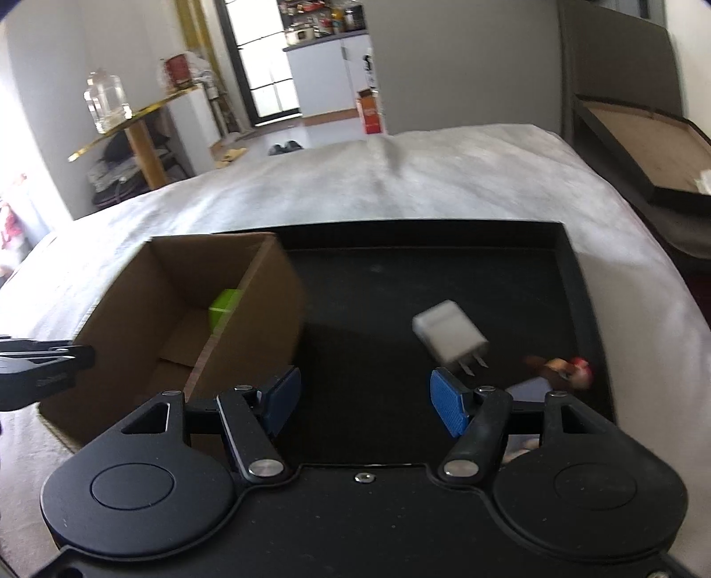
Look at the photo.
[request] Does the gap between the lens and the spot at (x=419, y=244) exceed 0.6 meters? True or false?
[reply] False.
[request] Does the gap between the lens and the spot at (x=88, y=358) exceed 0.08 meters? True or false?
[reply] True.
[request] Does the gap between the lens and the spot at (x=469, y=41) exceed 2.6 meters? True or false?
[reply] False.
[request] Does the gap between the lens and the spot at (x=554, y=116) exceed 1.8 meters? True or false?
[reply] False.
